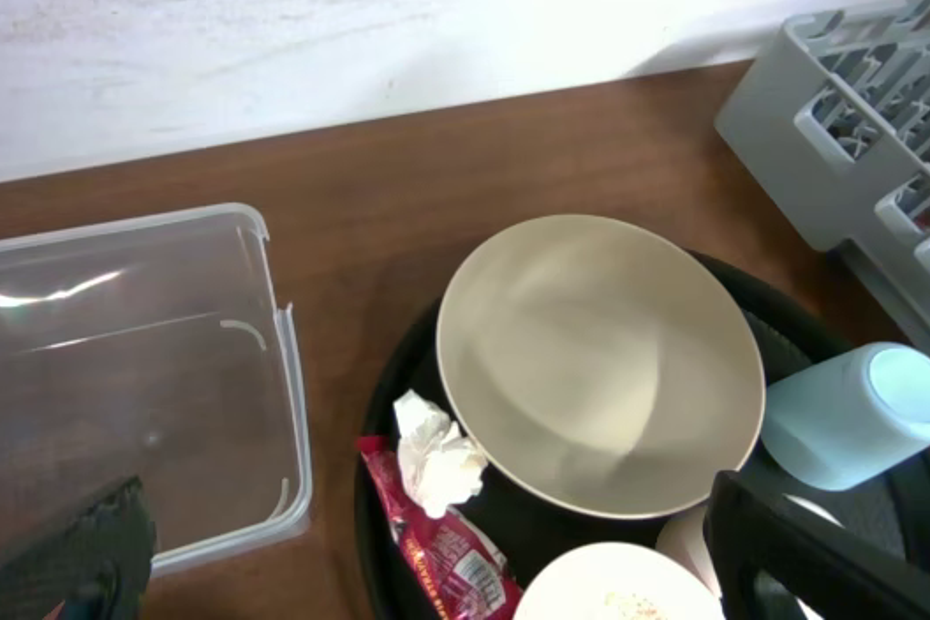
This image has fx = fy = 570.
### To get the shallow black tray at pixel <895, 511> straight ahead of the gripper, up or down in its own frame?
Down.

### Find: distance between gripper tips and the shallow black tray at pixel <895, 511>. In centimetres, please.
About 41.1 centimetres.

